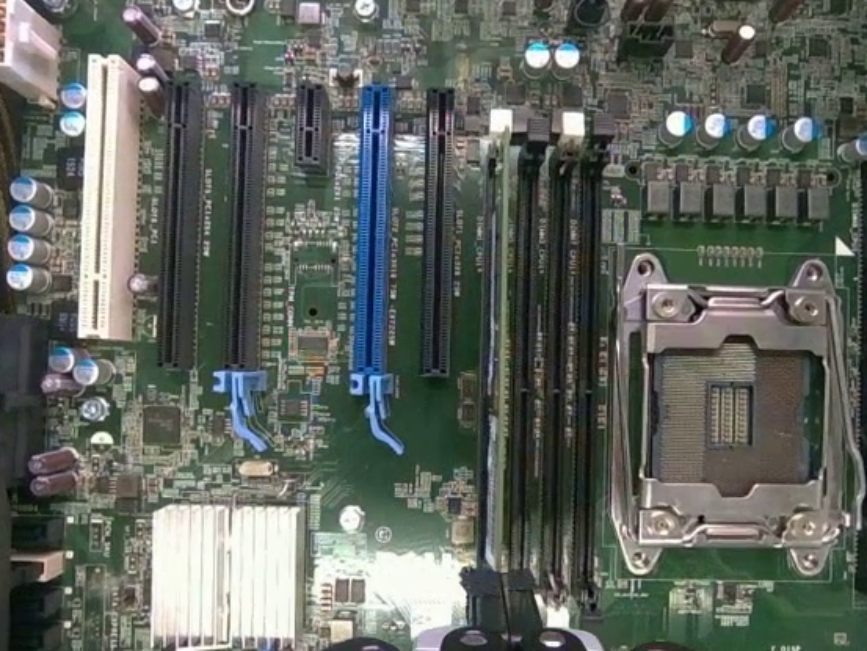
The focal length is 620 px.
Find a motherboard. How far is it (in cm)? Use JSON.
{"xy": [569, 281], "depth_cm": 20.2}
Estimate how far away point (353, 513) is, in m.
0.20
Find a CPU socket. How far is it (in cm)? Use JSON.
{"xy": [732, 440], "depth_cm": 20.1}
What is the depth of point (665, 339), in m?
0.20
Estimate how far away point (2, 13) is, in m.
0.18
